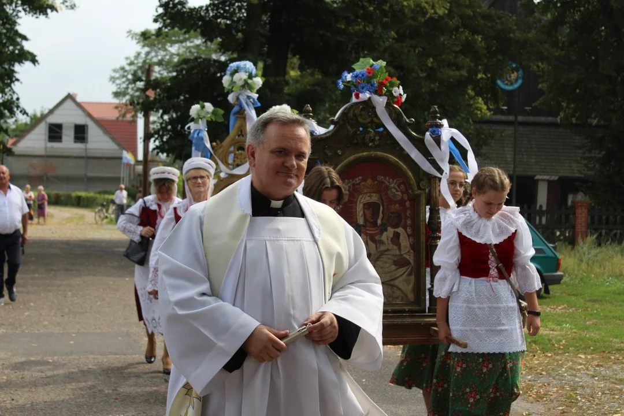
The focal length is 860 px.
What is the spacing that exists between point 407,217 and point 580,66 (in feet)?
69.8

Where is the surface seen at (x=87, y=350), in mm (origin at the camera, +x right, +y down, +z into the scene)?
(-2473, 1569, 9484)

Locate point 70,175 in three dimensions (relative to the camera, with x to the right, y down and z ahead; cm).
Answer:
(-1967, -266, 7019)

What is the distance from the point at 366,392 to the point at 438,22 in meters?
17.6

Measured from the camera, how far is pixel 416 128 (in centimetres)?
2178

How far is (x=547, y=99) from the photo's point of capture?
28.0 metres

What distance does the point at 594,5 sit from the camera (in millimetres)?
26734

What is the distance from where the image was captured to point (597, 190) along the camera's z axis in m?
26.7

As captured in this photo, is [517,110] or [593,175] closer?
[593,175]

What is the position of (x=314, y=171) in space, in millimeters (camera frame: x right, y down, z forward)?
(17, -242, 5684)

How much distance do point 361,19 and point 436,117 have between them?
1612cm

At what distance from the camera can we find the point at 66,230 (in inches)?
1379

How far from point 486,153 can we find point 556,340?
22886mm

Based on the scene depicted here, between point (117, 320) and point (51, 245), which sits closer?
point (117, 320)

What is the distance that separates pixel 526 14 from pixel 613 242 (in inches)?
455

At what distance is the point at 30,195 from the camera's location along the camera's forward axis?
119ft

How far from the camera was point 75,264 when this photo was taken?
19953 millimetres

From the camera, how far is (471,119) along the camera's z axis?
23812 millimetres

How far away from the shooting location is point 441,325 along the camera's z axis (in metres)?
5.39

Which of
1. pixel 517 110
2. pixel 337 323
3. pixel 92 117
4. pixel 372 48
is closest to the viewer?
pixel 337 323

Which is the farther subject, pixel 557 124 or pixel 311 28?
pixel 557 124

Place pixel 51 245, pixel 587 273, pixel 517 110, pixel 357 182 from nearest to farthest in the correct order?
pixel 357 182 → pixel 587 273 → pixel 51 245 → pixel 517 110

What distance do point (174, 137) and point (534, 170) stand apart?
18.1 metres
